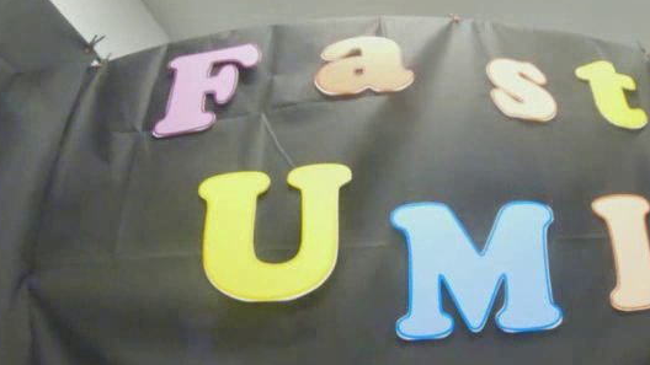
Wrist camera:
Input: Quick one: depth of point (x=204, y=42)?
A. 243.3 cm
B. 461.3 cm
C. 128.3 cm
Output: C.
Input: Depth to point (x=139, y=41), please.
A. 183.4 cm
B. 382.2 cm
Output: A.
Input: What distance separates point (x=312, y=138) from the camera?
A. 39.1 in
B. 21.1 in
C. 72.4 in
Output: A.
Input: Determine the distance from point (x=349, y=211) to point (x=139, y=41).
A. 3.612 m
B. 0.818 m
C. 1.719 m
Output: C.
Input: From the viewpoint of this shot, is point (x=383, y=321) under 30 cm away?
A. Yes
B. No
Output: B.
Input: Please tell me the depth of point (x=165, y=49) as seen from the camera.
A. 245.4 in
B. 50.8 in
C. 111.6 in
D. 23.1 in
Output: B.
